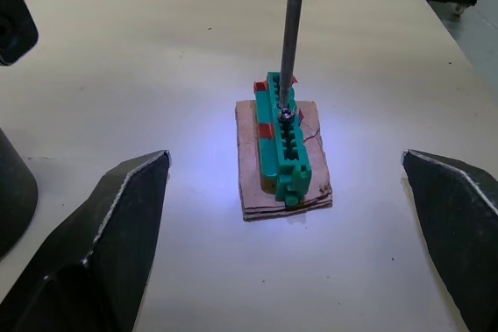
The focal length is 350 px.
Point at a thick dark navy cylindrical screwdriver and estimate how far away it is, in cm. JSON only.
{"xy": [288, 68], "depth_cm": 9.6}
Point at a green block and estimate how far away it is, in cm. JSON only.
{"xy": [282, 151], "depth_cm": 9.1}
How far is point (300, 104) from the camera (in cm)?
12.8
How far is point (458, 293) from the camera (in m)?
0.074
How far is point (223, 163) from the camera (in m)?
0.112
